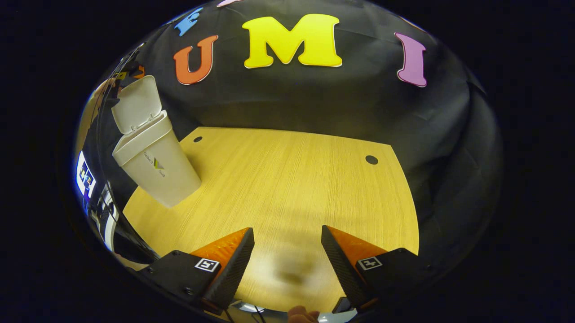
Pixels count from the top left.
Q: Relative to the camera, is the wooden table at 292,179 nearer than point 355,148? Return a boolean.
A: true
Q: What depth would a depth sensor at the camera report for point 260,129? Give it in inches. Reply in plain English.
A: The depth is 26.4 inches.
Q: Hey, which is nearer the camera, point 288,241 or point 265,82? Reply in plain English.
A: That would be point 288,241.
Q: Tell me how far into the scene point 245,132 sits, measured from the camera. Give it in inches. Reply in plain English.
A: That's 26.2 inches.
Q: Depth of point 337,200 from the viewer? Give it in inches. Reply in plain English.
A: About 14.9 inches.
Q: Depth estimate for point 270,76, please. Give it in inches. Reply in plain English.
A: Depth: 17.4 inches.
